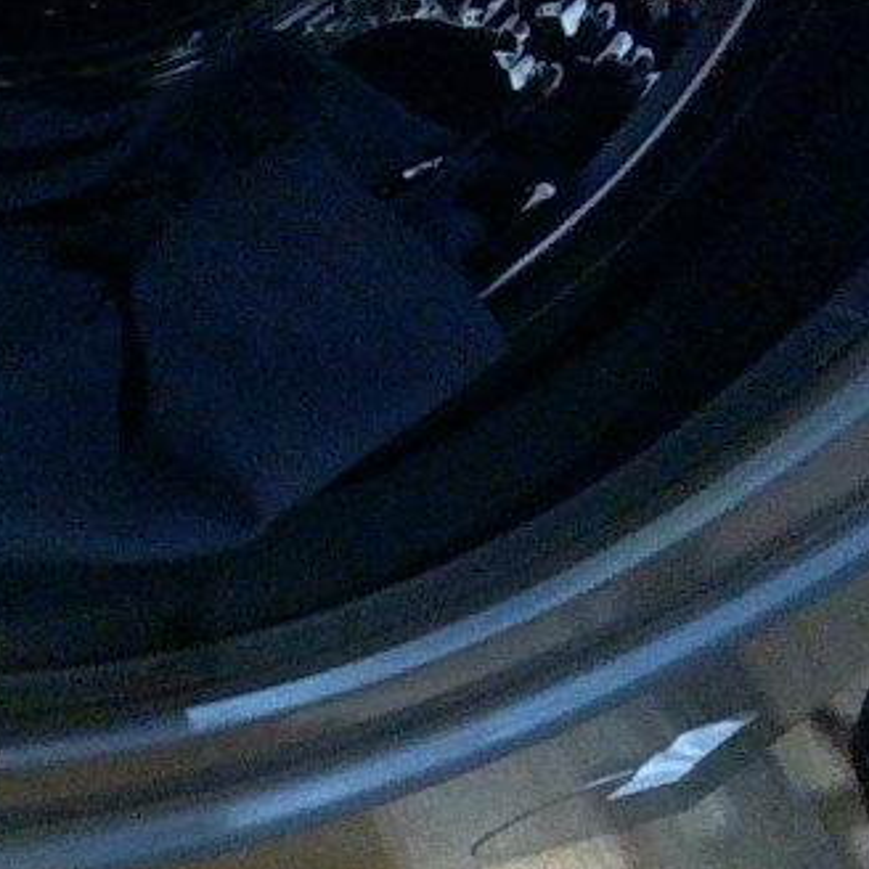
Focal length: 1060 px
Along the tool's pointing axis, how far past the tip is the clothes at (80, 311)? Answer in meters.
0.199m.

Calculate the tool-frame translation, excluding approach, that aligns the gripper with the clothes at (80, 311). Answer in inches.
3.0in to the left, then 1.2in down.

